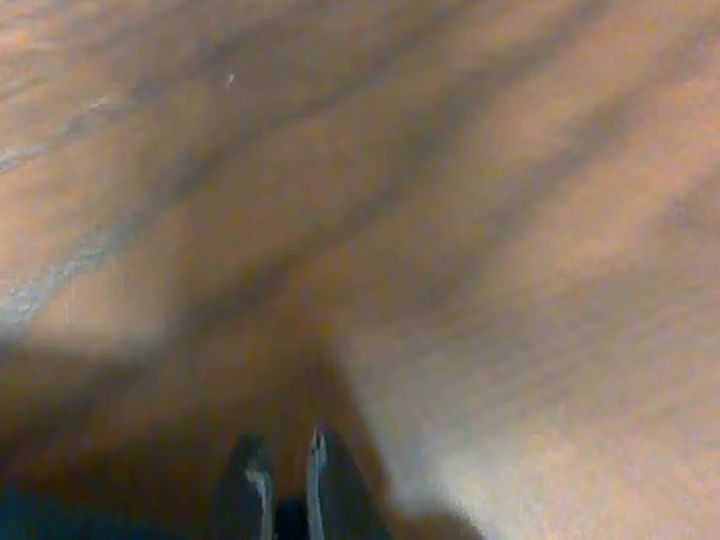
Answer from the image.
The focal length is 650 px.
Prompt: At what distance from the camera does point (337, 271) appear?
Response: Point (337, 271) sits 129 millimeters from the camera.

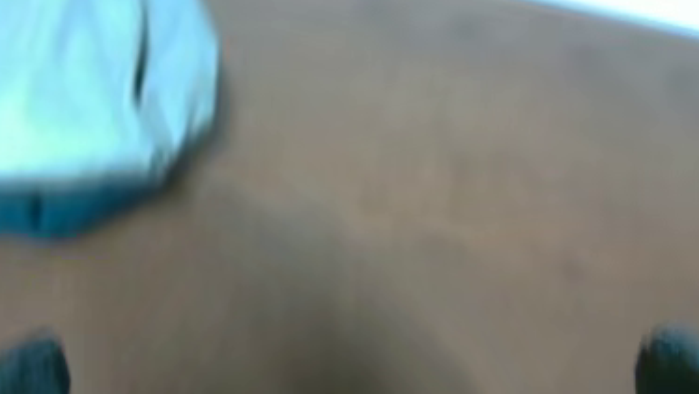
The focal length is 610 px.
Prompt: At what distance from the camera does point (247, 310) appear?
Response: Point (247, 310) sits 323 millimeters from the camera.

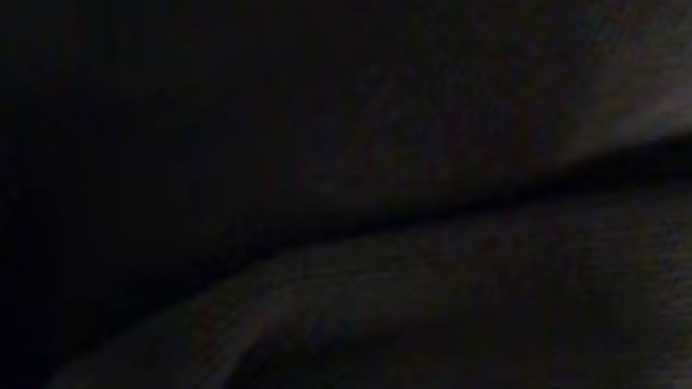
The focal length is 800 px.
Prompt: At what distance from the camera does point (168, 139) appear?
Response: Point (168, 139) sits 86 millimeters from the camera.

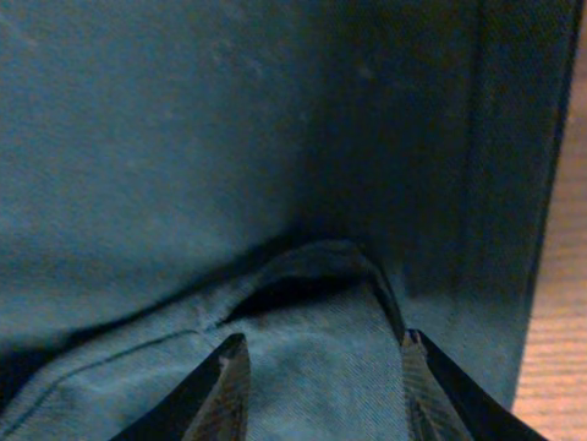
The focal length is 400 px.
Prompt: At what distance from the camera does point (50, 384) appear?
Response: Point (50, 384) sits 137 millimeters from the camera.

